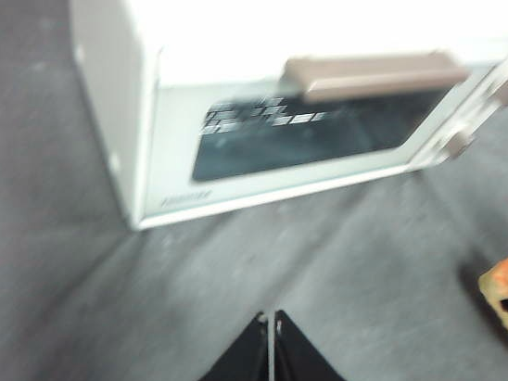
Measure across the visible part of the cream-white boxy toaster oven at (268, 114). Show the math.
Real size ≈ 38.5 cm
Endpoints: (93, 114), (490, 114)
Size in pixels = 490 - 93 = 397 px
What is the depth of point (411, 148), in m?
0.452
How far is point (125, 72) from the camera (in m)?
0.246
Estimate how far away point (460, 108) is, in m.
0.406
